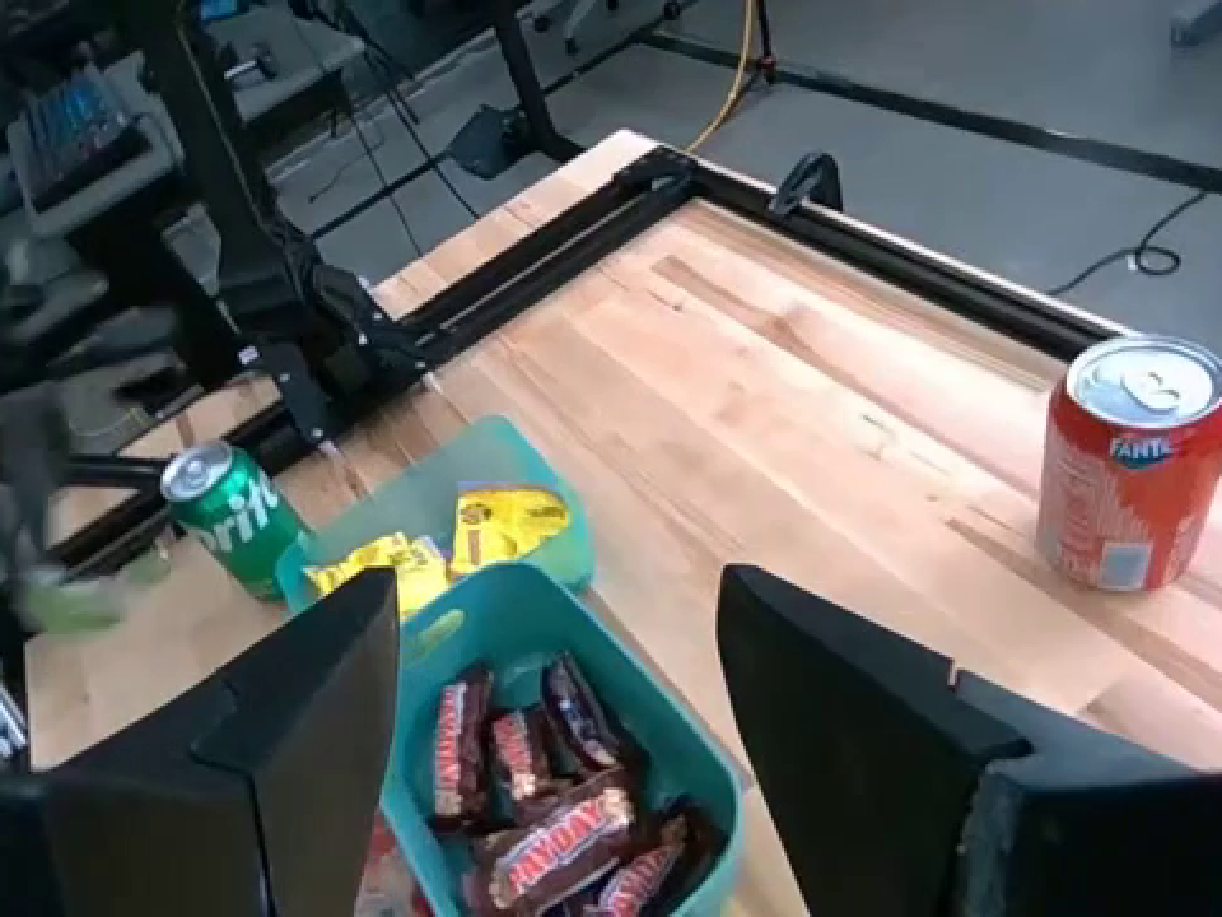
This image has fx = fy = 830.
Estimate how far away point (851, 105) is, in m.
2.391
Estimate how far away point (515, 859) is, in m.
0.380
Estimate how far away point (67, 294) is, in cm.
102.4
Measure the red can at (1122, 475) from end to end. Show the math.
True span ≈ 12.5 cm
Opposite edges: (1087, 584), (1168, 340)
Apparent span = √((1168 − 1087)² + (584 − 340)²) = 257 px
